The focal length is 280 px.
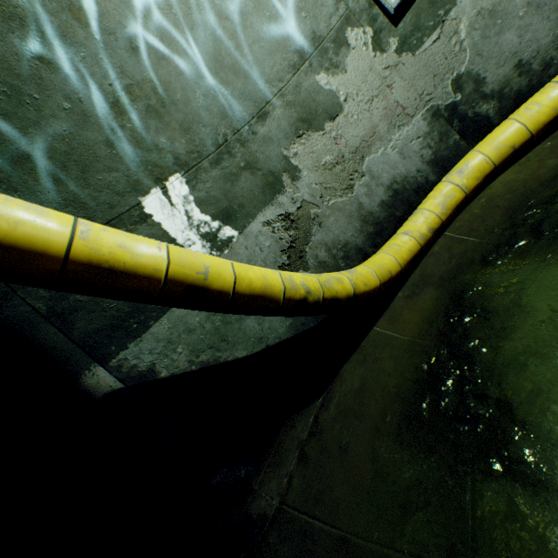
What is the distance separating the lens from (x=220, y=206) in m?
3.32

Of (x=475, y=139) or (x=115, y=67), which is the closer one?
(x=115, y=67)

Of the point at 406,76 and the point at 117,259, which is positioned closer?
the point at 117,259

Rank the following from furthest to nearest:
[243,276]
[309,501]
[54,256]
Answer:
[309,501] → [243,276] → [54,256]

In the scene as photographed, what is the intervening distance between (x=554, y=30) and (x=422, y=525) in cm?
510

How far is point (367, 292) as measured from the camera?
3082 mm

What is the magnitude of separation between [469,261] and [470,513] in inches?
96.5

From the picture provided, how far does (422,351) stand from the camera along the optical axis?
107 inches

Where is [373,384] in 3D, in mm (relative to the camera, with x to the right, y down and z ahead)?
(941, 1054, 2775)

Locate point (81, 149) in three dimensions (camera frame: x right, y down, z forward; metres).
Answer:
(-1.79, -1.17, 2.53)

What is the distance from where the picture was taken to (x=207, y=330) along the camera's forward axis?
278 cm

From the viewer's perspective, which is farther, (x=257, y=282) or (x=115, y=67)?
(x=115, y=67)

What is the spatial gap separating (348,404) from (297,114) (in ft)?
11.8

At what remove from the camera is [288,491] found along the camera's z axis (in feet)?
7.63

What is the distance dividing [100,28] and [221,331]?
2.95m

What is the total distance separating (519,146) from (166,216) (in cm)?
422

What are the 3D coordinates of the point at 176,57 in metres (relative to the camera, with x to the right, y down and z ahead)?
(-1.10, -2.36, 2.98)

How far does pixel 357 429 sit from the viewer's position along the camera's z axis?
251 cm

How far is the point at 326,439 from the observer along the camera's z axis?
255cm

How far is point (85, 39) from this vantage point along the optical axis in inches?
95.0

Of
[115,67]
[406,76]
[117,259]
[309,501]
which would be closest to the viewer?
[117,259]

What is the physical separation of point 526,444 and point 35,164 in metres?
4.05

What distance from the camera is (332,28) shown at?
3.51m
